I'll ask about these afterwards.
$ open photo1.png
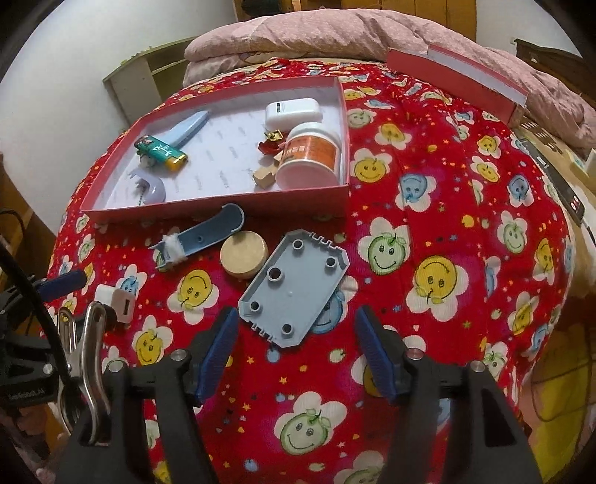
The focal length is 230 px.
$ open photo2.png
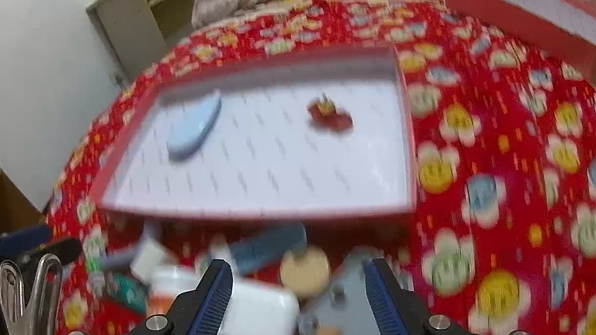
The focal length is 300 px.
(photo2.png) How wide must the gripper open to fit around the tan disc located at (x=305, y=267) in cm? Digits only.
3.2
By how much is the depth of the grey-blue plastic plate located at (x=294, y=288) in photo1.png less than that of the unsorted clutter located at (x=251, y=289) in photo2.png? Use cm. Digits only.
3.4
